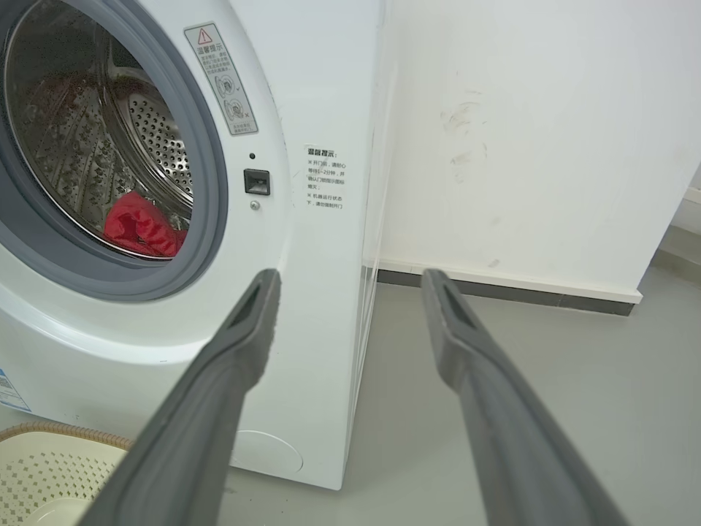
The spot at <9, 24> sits 35cm from the camera.
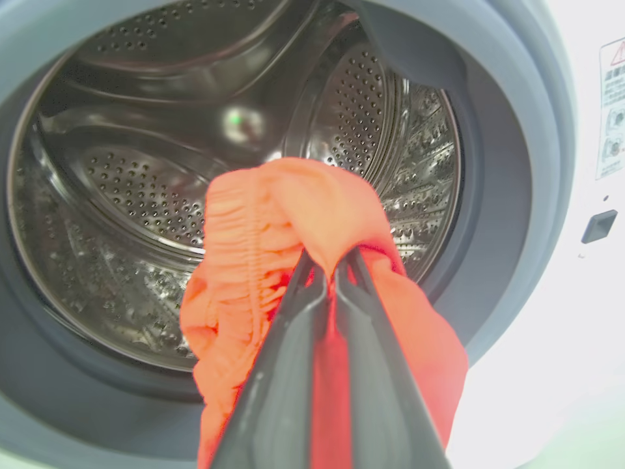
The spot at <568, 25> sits 12cm from the camera.
